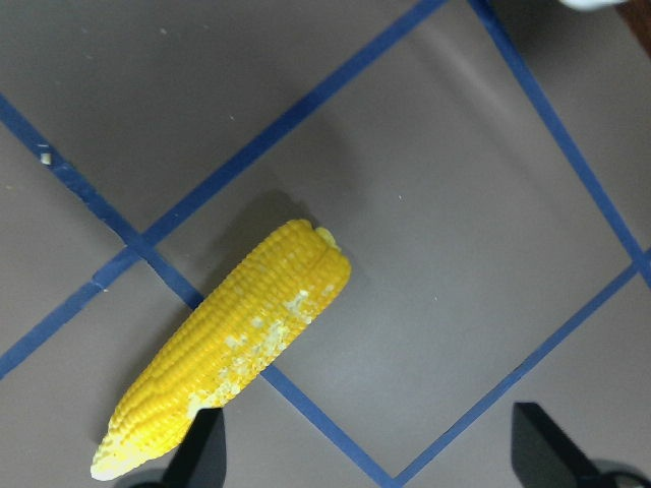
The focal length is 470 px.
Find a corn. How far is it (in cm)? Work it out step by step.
Location: (295, 273)
Edges: (181, 325), (243, 387)
Size in pixels = √((243 − 181)² + (387 − 325)²) = 88 px
Real size ≈ 4.7 cm
Distance = focal length × real size / size in pixels = 470 × 4.7 / 88 = 25.1 cm
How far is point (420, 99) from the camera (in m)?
0.283
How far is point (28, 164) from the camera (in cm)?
24.9
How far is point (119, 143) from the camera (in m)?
0.256
